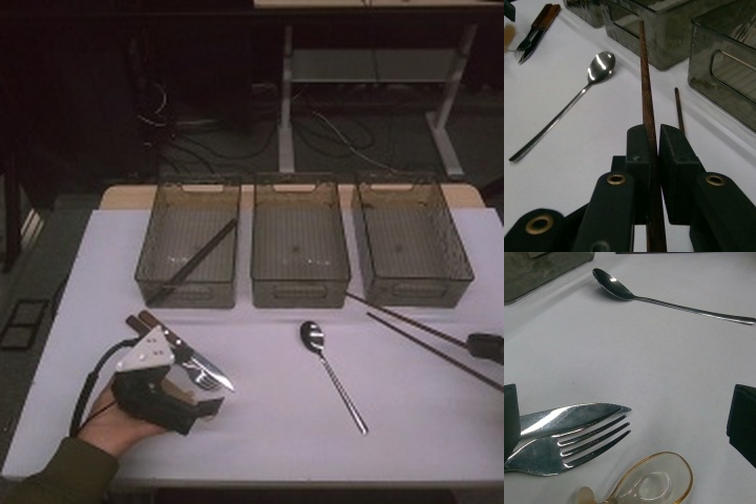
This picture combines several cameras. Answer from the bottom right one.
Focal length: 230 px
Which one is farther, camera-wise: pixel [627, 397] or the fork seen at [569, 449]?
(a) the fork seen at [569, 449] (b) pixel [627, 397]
b
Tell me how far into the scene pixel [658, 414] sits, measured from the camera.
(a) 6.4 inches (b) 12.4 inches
a
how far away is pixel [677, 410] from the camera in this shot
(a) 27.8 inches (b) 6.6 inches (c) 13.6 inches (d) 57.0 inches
b
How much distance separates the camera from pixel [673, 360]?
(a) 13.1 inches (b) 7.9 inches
b
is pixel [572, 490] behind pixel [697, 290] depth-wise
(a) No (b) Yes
a
